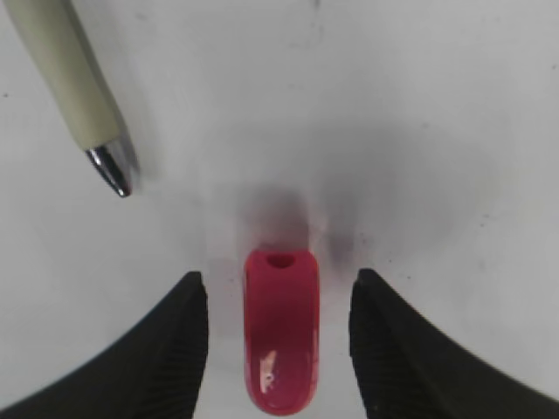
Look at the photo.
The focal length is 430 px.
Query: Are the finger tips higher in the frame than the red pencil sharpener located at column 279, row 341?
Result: yes
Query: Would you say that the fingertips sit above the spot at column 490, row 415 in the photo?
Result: yes
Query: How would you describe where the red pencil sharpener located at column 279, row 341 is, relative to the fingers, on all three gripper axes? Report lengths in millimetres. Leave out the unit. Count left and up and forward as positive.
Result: [+0, -5, -17]
